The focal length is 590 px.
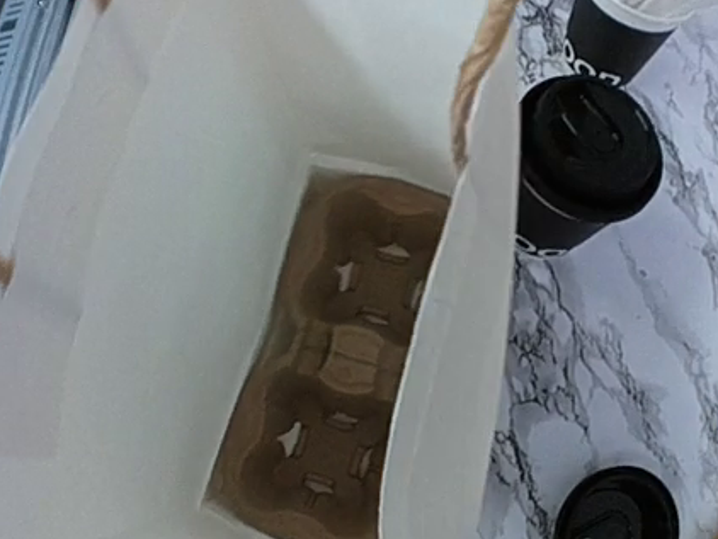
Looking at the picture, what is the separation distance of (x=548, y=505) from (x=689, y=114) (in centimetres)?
34.0

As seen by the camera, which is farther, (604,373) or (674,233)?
(674,233)

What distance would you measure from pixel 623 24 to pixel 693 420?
277 mm

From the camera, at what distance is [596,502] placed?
1.084ft

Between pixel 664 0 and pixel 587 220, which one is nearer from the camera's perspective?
pixel 587 220

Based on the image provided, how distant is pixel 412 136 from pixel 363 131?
31 mm

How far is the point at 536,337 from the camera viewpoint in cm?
37.4

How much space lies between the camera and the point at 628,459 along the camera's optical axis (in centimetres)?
34.7

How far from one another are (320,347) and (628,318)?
0.212m

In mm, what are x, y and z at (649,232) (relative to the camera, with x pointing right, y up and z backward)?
(215, 29, -400)

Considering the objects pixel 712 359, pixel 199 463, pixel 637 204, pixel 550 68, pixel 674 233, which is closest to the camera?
pixel 637 204

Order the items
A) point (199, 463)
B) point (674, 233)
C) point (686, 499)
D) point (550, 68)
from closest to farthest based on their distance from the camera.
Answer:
point (199, 463)
point (686, 499)
point (674, 233)
point (550, 68)

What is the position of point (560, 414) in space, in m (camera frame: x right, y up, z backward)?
(0.131, -0.093, -0.358)

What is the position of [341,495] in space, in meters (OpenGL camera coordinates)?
(-0.011, -0.134, -0.330)

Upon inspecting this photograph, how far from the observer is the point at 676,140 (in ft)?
1.398

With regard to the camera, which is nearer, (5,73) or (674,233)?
(674,233)

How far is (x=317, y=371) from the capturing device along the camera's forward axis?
356mm

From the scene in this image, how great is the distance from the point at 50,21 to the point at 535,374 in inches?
20.23

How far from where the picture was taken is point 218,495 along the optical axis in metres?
0.325

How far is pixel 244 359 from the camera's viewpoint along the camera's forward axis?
34.7 cm

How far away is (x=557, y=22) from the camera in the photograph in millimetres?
462

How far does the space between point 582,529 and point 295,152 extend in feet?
0.979

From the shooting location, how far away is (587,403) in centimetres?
36.0
